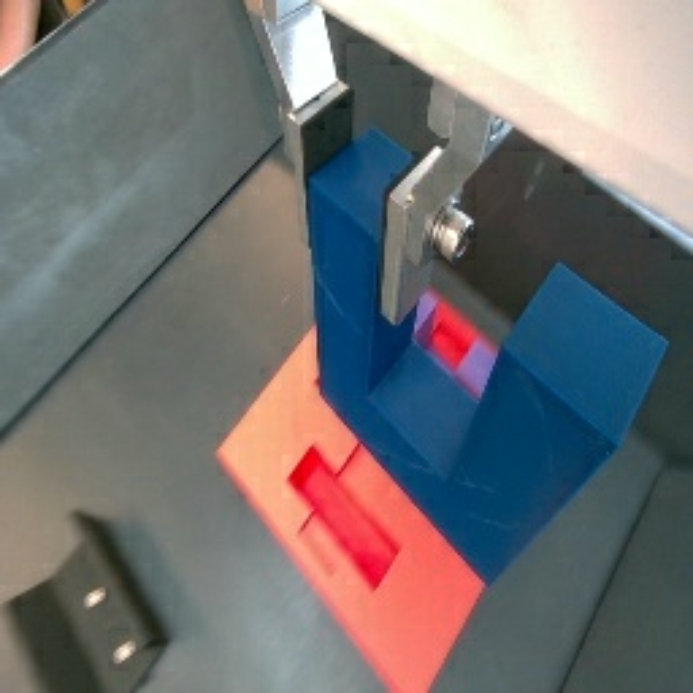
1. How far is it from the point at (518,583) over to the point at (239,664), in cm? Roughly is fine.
Best guess: 26 centimetres.
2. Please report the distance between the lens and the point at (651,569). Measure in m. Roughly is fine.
Estimated at 0.36 metres.
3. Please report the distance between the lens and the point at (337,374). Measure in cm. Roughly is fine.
Approximately 18 centimetres.
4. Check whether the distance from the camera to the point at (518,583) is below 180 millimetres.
no
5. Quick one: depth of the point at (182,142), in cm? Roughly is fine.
Roughly 53 centimetres from the viewpoint.
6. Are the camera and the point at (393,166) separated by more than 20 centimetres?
no
